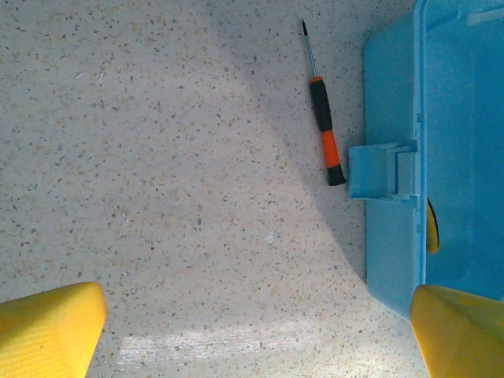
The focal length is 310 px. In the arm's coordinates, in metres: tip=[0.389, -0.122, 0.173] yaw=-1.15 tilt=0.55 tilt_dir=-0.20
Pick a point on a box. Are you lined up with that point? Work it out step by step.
Box: at (394, 237)
Going straight down, the gripper lands at: (190, 224)
Offset right in the image ≈ 0.156 m
Offset up in the image ≈ -0.011 m
Image right, in the arm's axes = (cos(yaw), sin(yaw)) = (cos(-1.15), sin(-1.15)) = (0.408, -0.913)
Image up, in the arm's axes = (-sin(yaw), cos(yaw)) = (0.913, 0.408)
Move = offset right × image right + offset up × image up = 0.156 × (0.408, -0.913) + (-0.011) × (0.913, 0.408) = (0.054, -0.147) m
New position = tip + move = (0.389, -0.122) + (0.054, -0.147) = (0.443, -0.269) m
Length of the move = √(0.054² + (-0.147)²) = 0.157 m
Lined up (within 0.02 m)? 0.157 ≥ 0.02, so no
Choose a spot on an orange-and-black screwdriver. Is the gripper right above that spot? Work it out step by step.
Orange-and-black screwdriver: at (324, 134)
Going straight down, the gripper lands at: (190, 224)
Offset right in the image ≈ 0.114 m
Offset up in the image ≈ 0.075 m
Image right, in the arm's axes = (cos(yaw), sin(yaw)) = (cos(-1.15), sin(-1.15)) = (0.408, -0.913)
Image up, in the arm's axes = (-sin(yaw), cos(yaw)) = (0.913, 0.408)
Move = offset right × image right + offset up × image up = 0.114 × (0.408, -0.913) + 0.075 × (0.913, 0.408) = (0.115, -0.073) m
New position = tip + move = (0.389, -0.122) + (0.115, -0.073) = (0.504, -0.195) m
Length of the move = √(0.115² + (-0.073)²) = 0.136 m
Lined up (within 0.02 m)? 0.136 ≥ 0.02, so no
